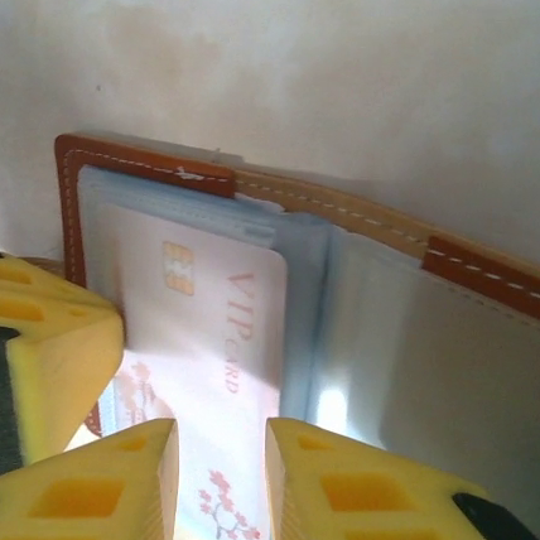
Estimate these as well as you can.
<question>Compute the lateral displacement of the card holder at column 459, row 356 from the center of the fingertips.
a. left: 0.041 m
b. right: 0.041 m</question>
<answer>b</answer>
